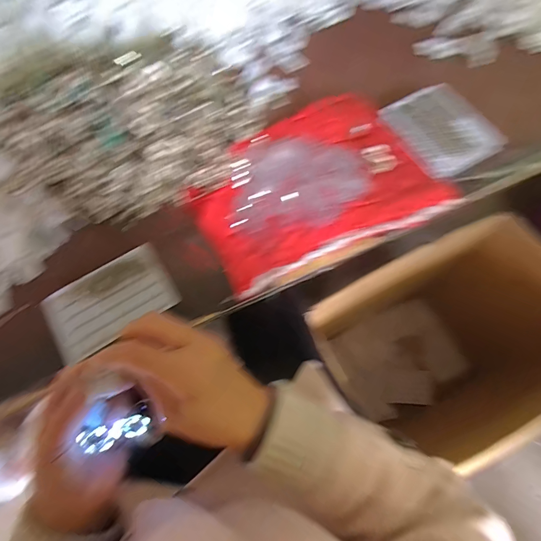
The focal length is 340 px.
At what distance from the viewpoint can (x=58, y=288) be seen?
40.6cm

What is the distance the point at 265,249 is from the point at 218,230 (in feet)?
0.215

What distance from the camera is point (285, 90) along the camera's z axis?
519 mm

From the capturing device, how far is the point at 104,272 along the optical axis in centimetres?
41.3

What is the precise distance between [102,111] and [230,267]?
21.9 cm

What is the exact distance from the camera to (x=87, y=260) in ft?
1.349

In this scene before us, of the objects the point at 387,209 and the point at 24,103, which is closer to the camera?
the point at 24,103

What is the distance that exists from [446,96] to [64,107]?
49.7cm

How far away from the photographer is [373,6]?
594mm

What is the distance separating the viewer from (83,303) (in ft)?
1.318

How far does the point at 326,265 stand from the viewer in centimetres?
41.8

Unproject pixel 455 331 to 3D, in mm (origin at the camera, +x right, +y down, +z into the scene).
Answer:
(533, 176, 968)

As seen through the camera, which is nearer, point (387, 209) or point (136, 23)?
point (387, 209)

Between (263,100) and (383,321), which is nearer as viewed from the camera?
(263,100)

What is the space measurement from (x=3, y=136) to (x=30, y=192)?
6.3 centimetres

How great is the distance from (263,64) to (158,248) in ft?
1.155

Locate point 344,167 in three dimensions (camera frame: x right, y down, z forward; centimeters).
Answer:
(10.1, -14.1, 46.1)

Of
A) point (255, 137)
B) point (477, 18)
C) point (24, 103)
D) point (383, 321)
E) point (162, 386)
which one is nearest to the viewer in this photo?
point (162, 386)

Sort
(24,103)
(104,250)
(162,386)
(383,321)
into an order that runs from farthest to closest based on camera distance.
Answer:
(383,321) > (104,250) > (24,103) > (162,386)

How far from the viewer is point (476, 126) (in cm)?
46.2

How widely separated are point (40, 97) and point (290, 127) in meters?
0.305

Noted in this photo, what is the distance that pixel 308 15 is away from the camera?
58.4cm

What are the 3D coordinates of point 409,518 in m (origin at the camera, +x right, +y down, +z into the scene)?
(0.102, 0.181, 0.245)
